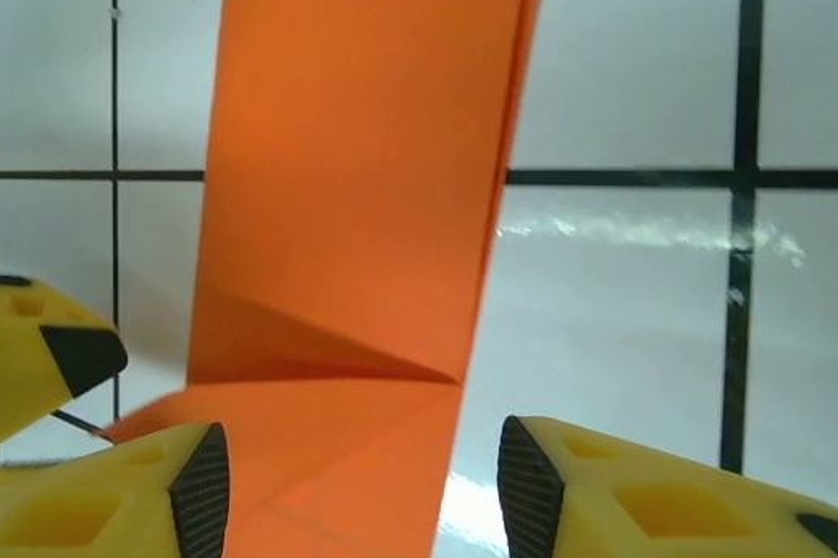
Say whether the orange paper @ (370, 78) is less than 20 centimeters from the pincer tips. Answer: Yes.
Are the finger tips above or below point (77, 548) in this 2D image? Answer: Above.
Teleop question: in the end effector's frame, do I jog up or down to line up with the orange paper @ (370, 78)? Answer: Up.
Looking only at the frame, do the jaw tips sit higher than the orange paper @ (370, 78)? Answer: No.
